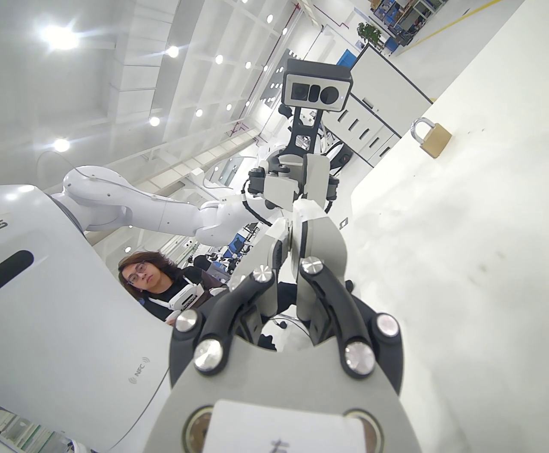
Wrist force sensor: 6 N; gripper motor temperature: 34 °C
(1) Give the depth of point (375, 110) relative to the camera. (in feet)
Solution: That's 6.3 feet.
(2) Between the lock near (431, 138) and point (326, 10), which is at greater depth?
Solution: Point (326, 10), it's more distant.
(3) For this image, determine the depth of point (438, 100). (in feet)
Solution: It's about 1.4 feet away.
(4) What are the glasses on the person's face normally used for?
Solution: Helping someone see clearly
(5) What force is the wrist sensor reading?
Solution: 6 N
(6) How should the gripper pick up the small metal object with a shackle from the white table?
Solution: Close the fingers gently but firmly on the sides of its body, then lift it straight up.
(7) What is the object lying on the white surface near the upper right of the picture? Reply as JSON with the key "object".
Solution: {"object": "padlock"}
